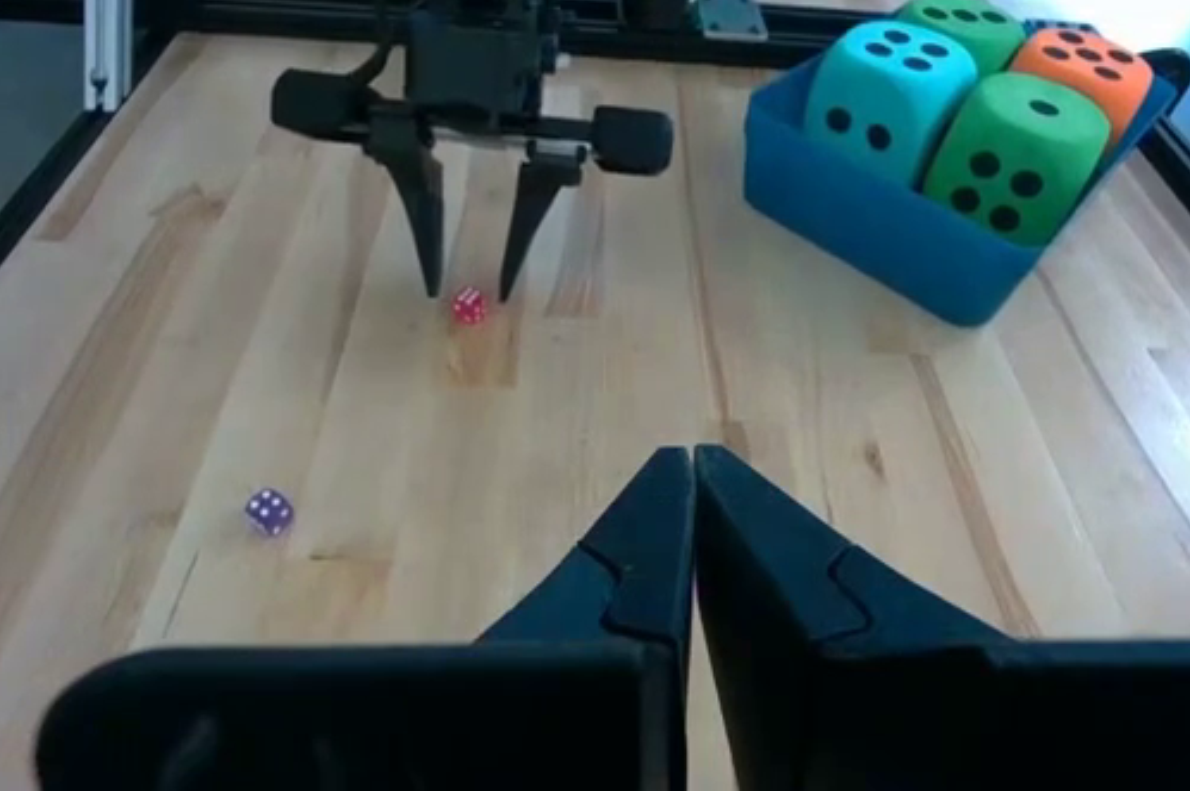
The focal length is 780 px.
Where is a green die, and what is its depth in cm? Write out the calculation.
Location: (1021, 148)
Endpoints: (954, 117), (1084, 188)
Apparent size = sqrt((1084 - 954)^2 + (188 - 117)^2) = 148 px
Real size ≈ 8.0 cm
Distance = focal length * real size / apparent size = 780 * 8.0 / 148 = 42.2 cm
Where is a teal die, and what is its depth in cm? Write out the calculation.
Location: (893, 79)
Endpoints: (826, 57), (944, 125)
Apparent size = sqrt((944 - 826)^2 + (125 - 57)^2) = 136 px
Real size ≈ 8.0 cm
Distance = focal length * real size / apparent size = 780 * 8.0 / 136 = 45.9 cm
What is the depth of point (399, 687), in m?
0.034
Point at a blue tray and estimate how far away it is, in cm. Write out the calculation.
Location: (893, 232)
Endpoints: (751, 103), (996, 311)
Apparent size = sqrt((996 - 751)^2 + (311 - 103)^2) = 321 px
Real size ≈ 17.9 cm
Distance = focal length * real size / apparent size = 780 * 17.9 / 321 = 43.5 cm
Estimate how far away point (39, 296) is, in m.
0.390
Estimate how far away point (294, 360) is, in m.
0.378
